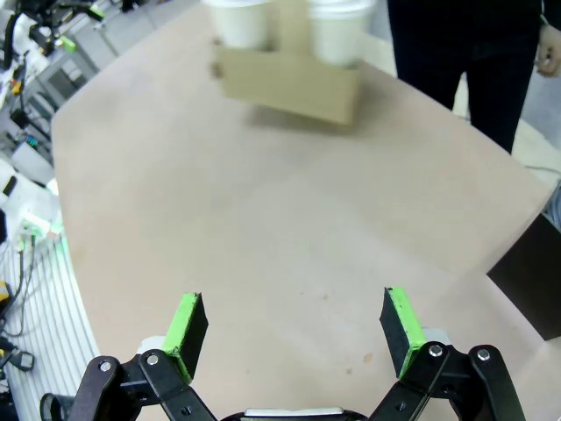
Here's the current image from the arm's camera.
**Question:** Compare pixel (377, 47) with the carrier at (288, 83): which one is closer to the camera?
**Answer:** The carrier at (288, 83) is closer to the camera.

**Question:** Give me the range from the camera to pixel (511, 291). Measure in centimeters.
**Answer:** Close to 27 centimeters.

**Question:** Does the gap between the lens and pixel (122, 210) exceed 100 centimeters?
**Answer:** no

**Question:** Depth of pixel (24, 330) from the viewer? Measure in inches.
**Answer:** It's about 24 inches away.

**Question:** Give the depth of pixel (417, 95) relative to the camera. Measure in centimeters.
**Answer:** That's 43 centimeters.

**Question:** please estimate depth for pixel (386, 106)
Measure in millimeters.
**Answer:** Maybe 434 millimeters.

